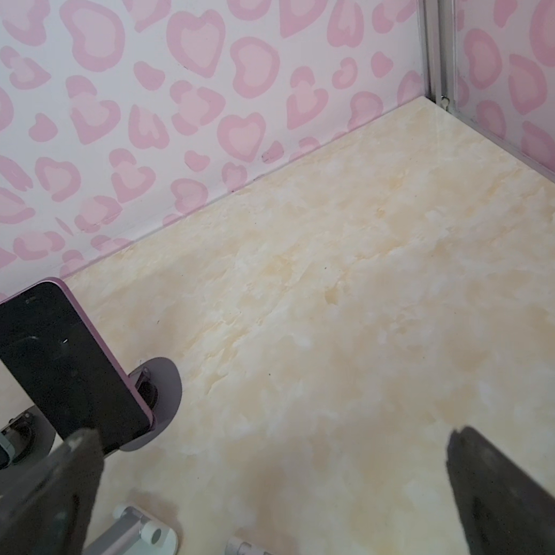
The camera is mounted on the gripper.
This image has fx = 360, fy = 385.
Question: Would you mind estimating how wide the purple-edged phone is, in mm?
Answer: approx. 73 millimetres

Question: How long is the purple-edged phone in actual size, in mm?
Answer: approx. 144 millimetres

